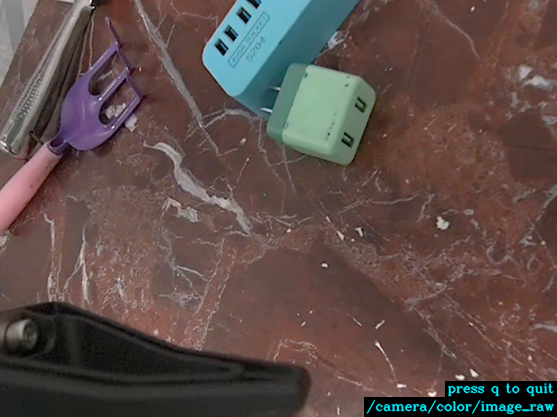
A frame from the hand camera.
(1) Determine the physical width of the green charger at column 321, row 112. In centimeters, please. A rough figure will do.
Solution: Roughly 5 centimeters
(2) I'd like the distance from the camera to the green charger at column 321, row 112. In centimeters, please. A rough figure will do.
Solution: Roughly 27 centimeters
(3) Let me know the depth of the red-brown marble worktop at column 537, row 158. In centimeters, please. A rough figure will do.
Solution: Roughly 23 centimeters
